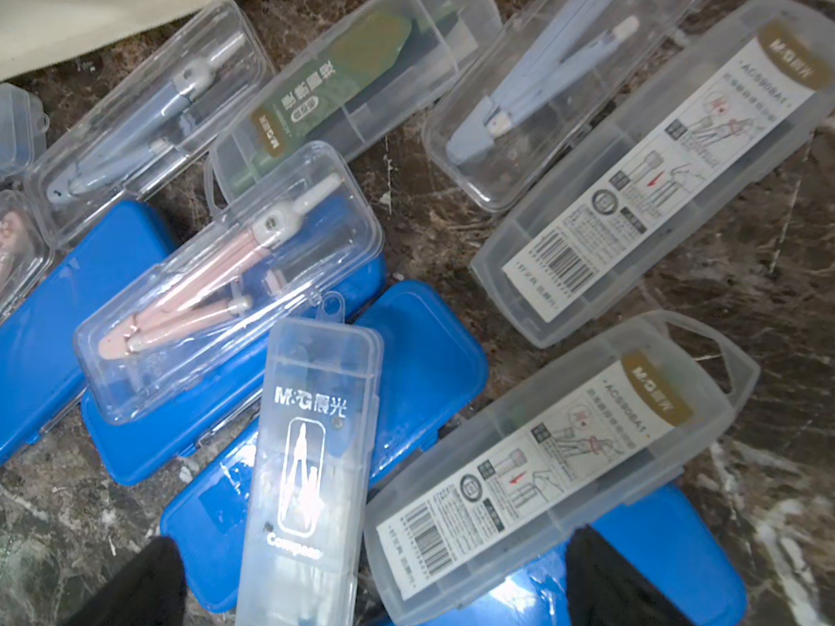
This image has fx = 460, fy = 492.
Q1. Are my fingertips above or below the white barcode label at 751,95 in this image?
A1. below

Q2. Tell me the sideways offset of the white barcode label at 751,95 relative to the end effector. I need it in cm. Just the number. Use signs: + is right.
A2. +11.8

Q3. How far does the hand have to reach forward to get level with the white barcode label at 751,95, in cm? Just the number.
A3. 9.3

